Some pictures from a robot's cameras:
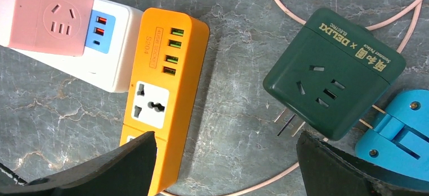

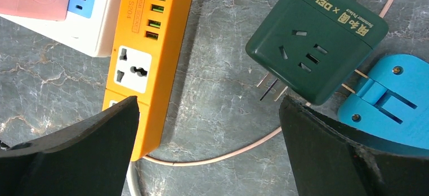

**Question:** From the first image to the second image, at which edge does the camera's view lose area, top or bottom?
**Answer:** top

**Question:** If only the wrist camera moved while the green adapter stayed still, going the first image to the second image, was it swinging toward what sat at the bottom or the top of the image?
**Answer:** the bottom

